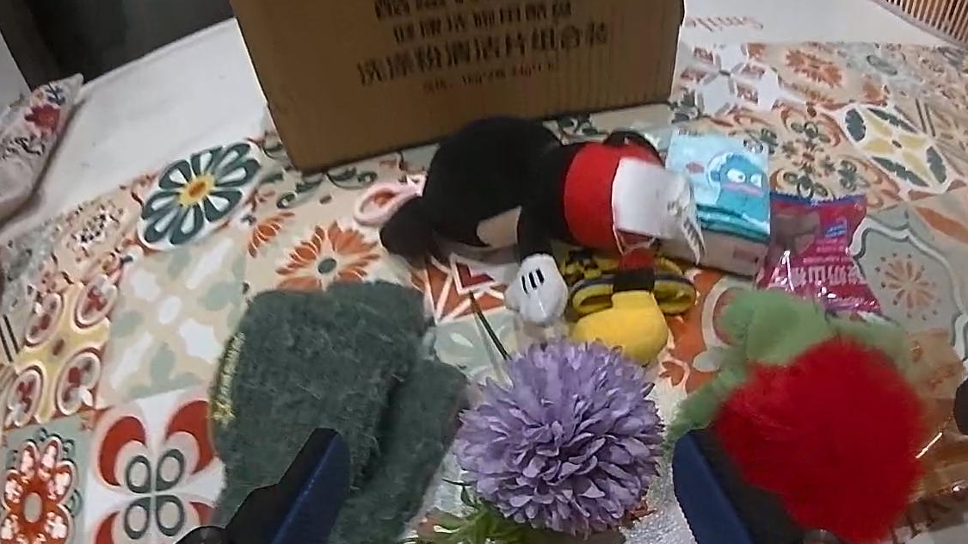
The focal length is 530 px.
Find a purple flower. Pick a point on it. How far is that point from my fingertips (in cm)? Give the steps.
Where the fingertips would meet: at (508, 435), depth ≈ 13.1 cm
Purple flower: at (560, 444), depth ≈ 13.4 cm
Ahead = object depth − fingertip depth = 13.4 − 13.1 = 0.3 cm
Right of the fingertips ≈ 1.4 cm
Down from the fingertips ≈ 0.3 cm
Straight-line distance = √(ahead² + right² + down²) = √(0.3² + 1.4² + 0.3²) = 1.5 cm
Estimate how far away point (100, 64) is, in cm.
116.0
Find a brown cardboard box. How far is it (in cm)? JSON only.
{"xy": [412, 2], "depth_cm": 21.7}
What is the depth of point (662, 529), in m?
0.163
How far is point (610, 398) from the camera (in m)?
0.141
